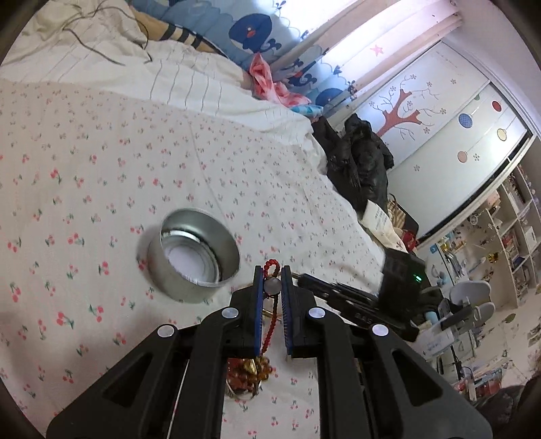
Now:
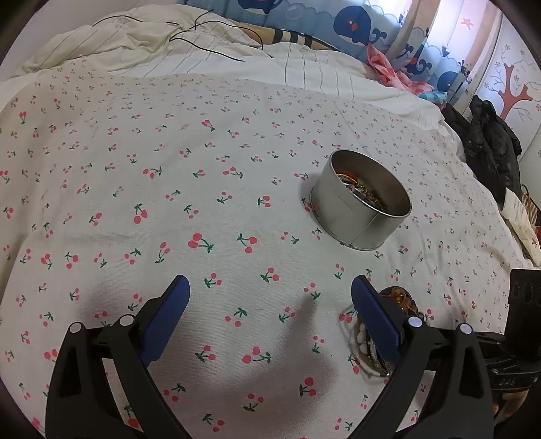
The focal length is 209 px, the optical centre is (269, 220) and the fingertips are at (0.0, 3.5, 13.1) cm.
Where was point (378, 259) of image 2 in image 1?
[208, 305]
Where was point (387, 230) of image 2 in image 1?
[211, 291]
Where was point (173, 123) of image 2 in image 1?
[27, 171]
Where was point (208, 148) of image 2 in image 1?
[55, 204]
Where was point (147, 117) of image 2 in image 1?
[7, 159]
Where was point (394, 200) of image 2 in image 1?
[226, 253]
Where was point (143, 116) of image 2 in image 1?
[5, 157]
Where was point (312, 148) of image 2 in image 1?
[151, 191]
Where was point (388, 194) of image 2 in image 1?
[221, 246]
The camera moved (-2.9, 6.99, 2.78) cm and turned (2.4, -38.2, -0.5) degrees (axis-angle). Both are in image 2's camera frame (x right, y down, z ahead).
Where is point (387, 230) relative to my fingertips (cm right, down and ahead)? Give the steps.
Match in image 1: (211, 291)
Lens distortion: large, but it mostly cancels out here
Corrected for the turn = (211, 291) rotated by (-2.4, 38.2, 0.5) degrees = (356, 305)
Shift in y = 305 − 230 = 75 px
Pixels from centre = 305 − 220 = 85 px
Depth = (focal length × move down − pixels from centre × move ahead) / shift = (209 × 6.99 − 85 × 2.78) / 75 = (1460.91 − 236.3) / 75 = 1224.61 / 75 = 16.3 cm
Right of the camera ≈ 10.5 cm
Down from the camera ≈ 0.9 cm
From the fingertips = (right, down, depth) − fingertips = (10.5, 0.9, 16.3) − (0.0, 3.5, 13.1) = (10.5, -2.6, 3.2) cm
Would closing now pinch that exact spot? no
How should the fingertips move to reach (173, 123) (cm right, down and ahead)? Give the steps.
Match in image 1: (27, 171)
Lens distortion: large, but it mostly cancels out here
Corrected for the turn = (27, 171) rotated by (-2.4, 38.2, 0.5) degrees = (229, 194)
Shift in y = 194 − 123 = 71 px
Pixels from centre = 194 − 220 = -26 px
Depth = (focal length × move down − pixels from centre × move ahead) / shift = (209 × 6.99 − (-26) × 2.78) / 71 = (1460.91 − (-72.28)) / 71 = 1533.19 / 71 = 21.6 cm
Right of the camera ≈ -11.6 cm
Down from the camera ≈ -11.8 cm
From the fingertips = (right, down, depth) − fingertips = (-11.6, -11.8, 21.6) − (0.0, 3.5, 13.1) = (-11.6, -15.3, 8.5) cm
Would closing now pinch that exact spot? no
